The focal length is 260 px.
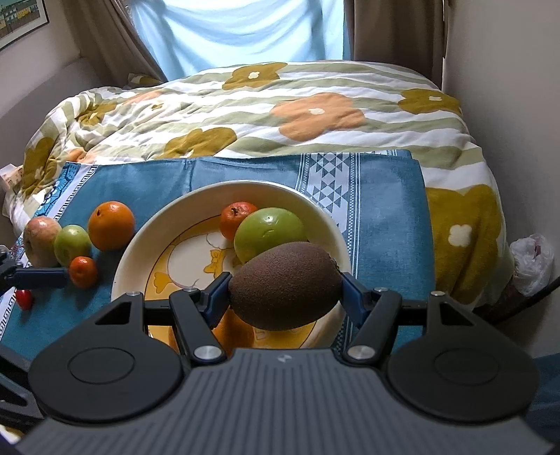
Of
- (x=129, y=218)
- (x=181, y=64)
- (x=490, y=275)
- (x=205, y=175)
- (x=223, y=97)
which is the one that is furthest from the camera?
(x=181, y=64)

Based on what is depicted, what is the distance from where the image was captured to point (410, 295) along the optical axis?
17.9 centimetres

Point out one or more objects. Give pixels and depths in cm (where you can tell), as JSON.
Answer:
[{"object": "small red fruit", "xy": [23, 299]}, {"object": "green apple", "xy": [268, 233], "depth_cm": 18.5}, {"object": "kiwi", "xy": [285, 285], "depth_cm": 11.5}]

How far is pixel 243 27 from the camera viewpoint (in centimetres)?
121.3

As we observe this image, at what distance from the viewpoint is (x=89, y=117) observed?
3.324ft

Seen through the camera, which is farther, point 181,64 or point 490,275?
point 181,64

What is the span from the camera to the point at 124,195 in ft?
1.08

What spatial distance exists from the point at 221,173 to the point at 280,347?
8.84 inches

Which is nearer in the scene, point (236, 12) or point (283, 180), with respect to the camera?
point (283, 180)

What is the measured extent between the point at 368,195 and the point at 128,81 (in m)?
1.91

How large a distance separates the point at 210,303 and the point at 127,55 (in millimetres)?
1927

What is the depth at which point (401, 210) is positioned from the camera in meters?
0.24

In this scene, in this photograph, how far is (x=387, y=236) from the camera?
8.73 inches

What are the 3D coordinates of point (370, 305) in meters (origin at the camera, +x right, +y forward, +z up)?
(0.035, 0.097, -0.036)

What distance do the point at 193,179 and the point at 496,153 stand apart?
3.071 feet

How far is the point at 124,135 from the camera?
92.0 centimetres

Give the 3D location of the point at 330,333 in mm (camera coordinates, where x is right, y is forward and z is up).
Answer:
(30, 153, -75)

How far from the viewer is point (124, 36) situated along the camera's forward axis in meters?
1.15
